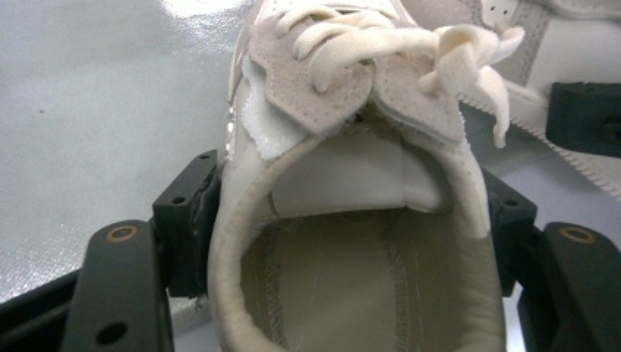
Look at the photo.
Is the heel collar near [230, 254] less than 10 centimeters away from where the picture was taken?
yep

Point [173, 41] and point [309, 307]: which of them is farther from the lens?
point [173, 41]

Where along the depth axis is point [8, 97], counting from the camera?
14.1 centimeters

